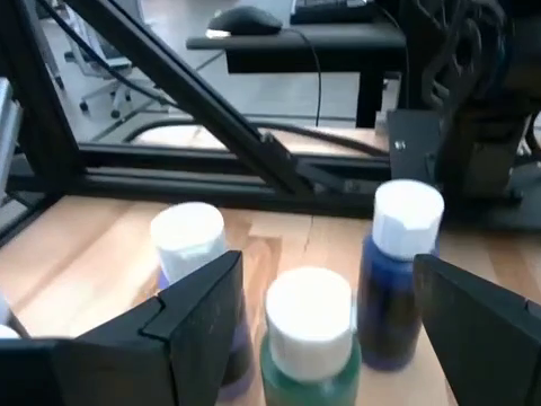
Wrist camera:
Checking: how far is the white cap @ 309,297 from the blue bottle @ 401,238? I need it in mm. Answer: 54 mm
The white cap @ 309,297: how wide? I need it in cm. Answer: 2.4 cm
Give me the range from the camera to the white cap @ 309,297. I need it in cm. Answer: 10.8 cm
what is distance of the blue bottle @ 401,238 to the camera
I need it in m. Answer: 0.145 m
